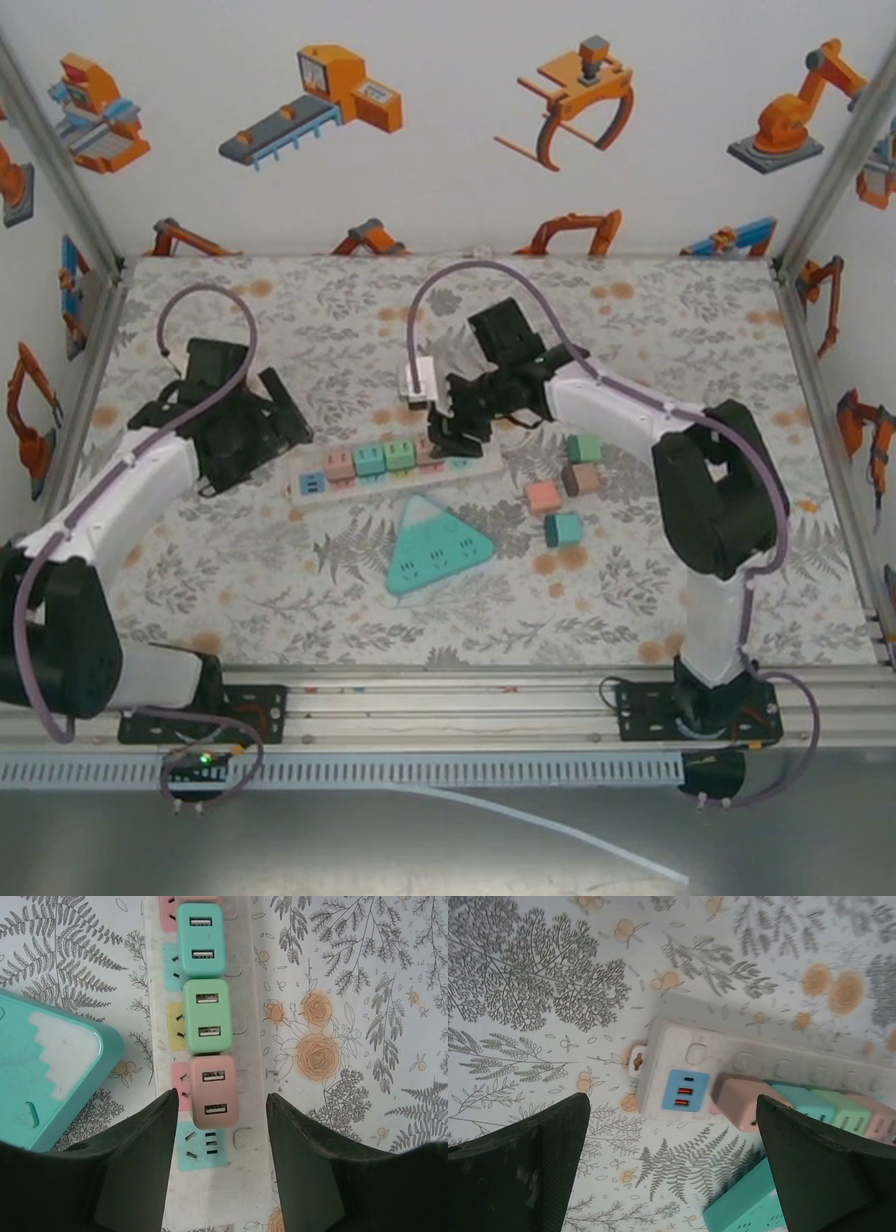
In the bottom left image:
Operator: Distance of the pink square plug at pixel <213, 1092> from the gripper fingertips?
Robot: 0.006 metres
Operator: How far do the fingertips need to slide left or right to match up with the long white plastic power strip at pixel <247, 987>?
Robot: Right: 0.017 metres
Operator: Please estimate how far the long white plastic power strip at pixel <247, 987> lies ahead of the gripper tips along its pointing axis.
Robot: 0.090 metres
